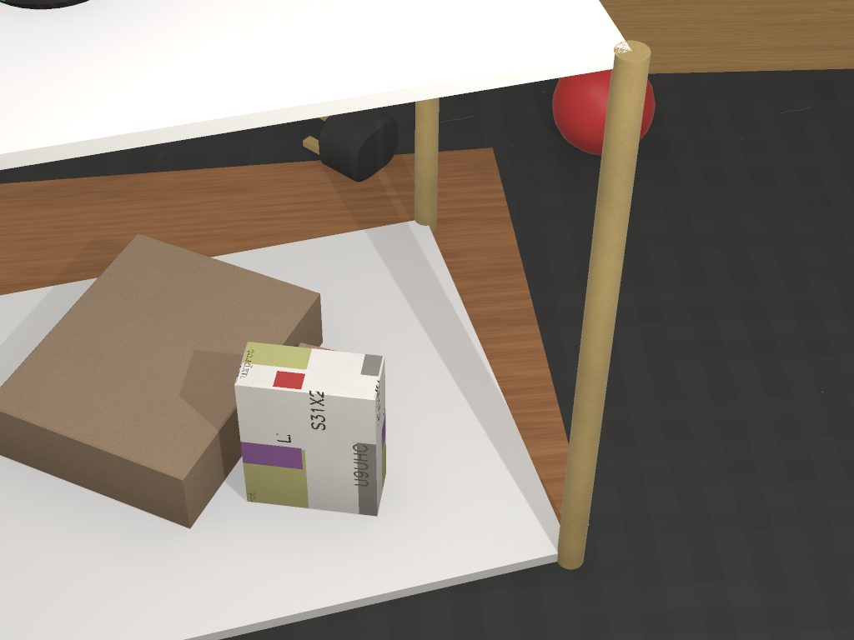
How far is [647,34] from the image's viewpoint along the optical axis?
8.742 ft

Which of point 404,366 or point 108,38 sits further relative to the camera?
point 404,366

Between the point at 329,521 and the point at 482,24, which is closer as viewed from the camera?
the point at 482,24

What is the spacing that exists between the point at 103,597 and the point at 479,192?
0.341 metres

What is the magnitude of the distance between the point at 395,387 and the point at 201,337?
10.2cm

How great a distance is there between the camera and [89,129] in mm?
500

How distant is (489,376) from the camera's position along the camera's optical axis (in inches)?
31.77

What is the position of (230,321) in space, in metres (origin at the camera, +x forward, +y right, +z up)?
(0.781, -0.097, -0.001)

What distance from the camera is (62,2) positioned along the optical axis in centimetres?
54.0

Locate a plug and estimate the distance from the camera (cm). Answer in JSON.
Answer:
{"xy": [356, 142], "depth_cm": 90.1}

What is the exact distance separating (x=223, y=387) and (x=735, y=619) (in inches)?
10.23

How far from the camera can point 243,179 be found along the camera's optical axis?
92.7 cm

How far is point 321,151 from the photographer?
3.013 feet

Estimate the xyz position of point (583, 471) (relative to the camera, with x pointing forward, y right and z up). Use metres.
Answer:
(0.679, 0.067, -0.065)

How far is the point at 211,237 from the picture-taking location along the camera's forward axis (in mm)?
890

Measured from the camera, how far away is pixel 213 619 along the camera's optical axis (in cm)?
69.9

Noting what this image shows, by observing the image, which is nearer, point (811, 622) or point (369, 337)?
point (811, 622)

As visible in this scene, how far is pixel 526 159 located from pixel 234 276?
22.3 cm
